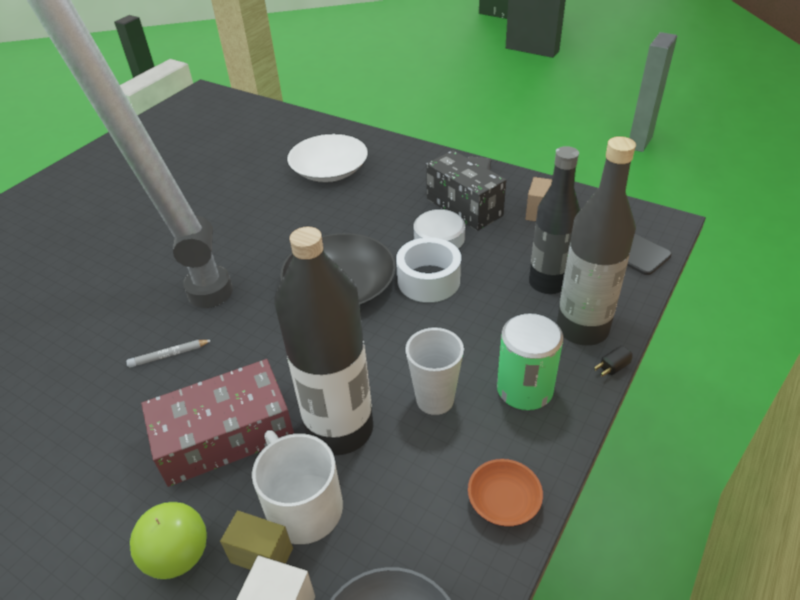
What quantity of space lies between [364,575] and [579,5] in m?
3.855

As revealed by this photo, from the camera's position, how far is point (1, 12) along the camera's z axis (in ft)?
12.078

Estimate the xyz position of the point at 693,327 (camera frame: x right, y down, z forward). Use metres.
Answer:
(0.868, 0.081, 1.950)

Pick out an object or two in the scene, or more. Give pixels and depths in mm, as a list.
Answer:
- bottle [555, 225]: 925 mm
- block [255, 540]: 690 mm

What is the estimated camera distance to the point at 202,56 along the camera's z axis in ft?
11.542

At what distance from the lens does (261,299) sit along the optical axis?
103.5 cm

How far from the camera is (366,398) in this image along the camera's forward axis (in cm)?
79.0

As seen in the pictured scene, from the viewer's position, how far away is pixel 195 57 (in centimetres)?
351.3

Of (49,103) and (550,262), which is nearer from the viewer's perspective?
(550,262)

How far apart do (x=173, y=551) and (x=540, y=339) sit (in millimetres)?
471

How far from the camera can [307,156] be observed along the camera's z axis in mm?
1311

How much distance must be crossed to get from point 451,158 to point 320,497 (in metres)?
0.679

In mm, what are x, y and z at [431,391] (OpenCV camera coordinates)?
(39, 114, 819)

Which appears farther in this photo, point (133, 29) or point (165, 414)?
point (133, 29)

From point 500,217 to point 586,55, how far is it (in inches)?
99.88

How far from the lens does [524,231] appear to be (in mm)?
1130

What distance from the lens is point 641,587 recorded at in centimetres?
141.2

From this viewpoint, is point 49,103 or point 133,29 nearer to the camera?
point 133,29
